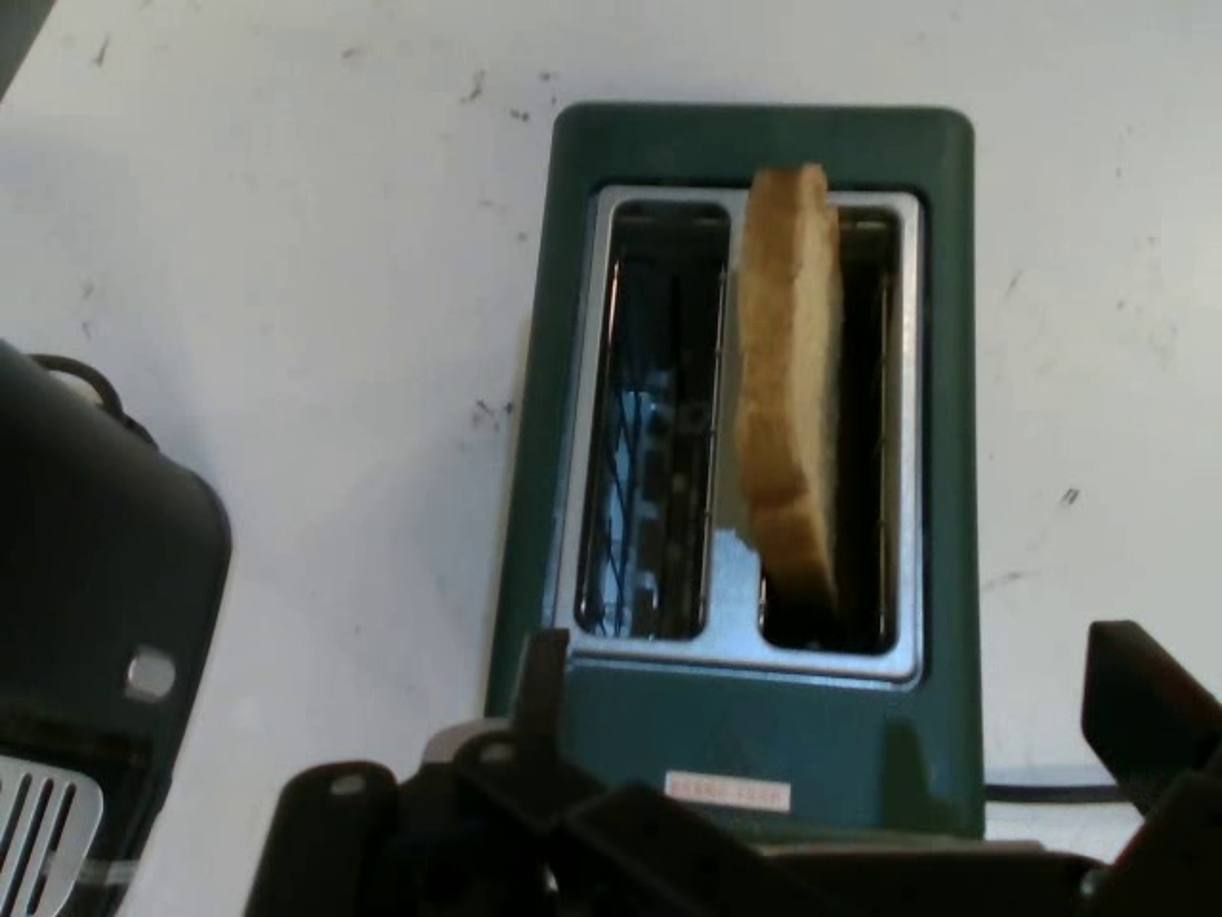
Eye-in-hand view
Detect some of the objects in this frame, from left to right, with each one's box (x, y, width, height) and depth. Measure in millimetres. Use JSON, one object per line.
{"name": "green toaster", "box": [487, 103, 496, 739], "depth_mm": 380}
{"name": "bread slice", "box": [735, 164, 107, 455], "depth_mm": 268}

